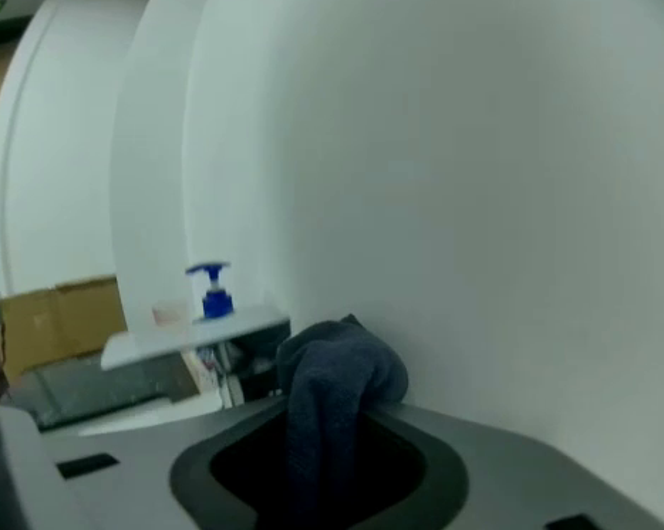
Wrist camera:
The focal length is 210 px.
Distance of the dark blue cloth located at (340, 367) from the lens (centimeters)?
That's 8.9 cm.

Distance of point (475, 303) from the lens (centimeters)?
That's 9.2 cm.

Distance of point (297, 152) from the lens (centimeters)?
That's 17.2 cm.

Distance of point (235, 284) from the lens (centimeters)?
That's 30.7 cm.

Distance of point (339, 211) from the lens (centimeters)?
That's 14.8 cm.

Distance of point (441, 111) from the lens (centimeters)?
That's 9.2 cm.

